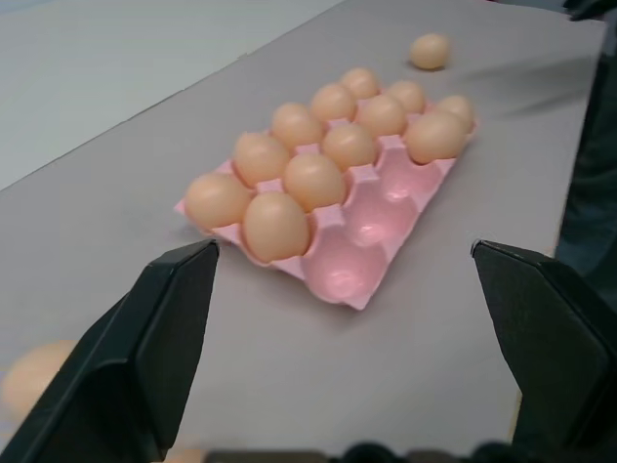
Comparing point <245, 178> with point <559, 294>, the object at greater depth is point <245, 178>.
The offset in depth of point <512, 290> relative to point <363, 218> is -17 centimetres.
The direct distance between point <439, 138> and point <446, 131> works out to 1 centimetre.
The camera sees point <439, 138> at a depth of 27 centimetres.
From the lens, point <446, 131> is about 27 centimetres away.
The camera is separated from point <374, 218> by 26 centimetres.
